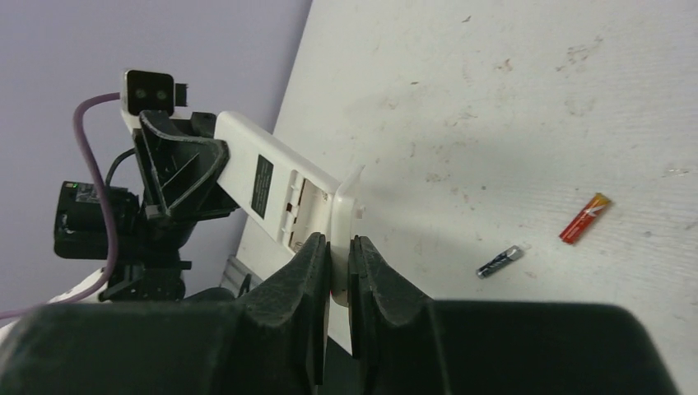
Q: Let me know the depth of point (253,84).
A: about 0.757 m
Q: What distance separates point (276,49) from the camera?
A: about 0.774 m
Q: As seen in the photo, which lies farther from the camera: point (16,240) or point (468,39)?
A: point (16,240)
Q: distance point (253,84) and point (451,113)
A: about 0.497 m
Q: depth of point (196,17) relative to point (78,355), how much more
A: about 0.642 m
Q: I need the actual distance from point (276,49) to point (468,39), not the on-screen one.
A: about 0.489 m
Q: Are the camera and point (451,113) separated by more than 0.2 m? Reply YES or NO.
A: YES
